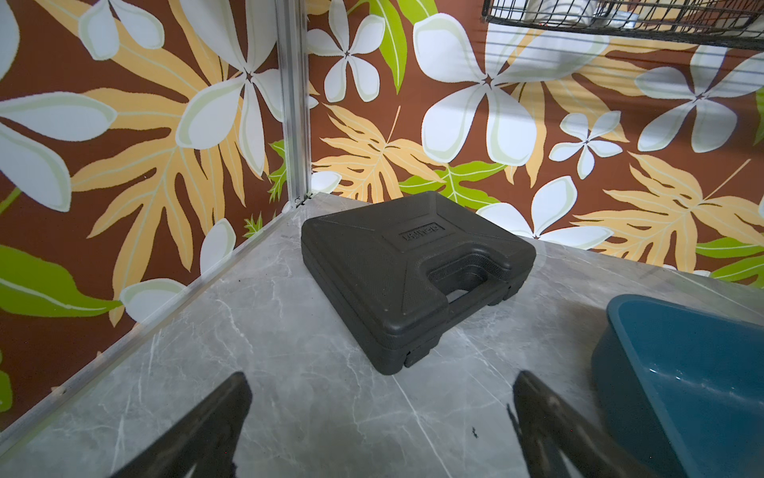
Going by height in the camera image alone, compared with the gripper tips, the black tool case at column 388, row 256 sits higher.
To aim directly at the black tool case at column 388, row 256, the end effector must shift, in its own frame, down.
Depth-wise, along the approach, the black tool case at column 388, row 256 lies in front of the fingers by 0.173 m.
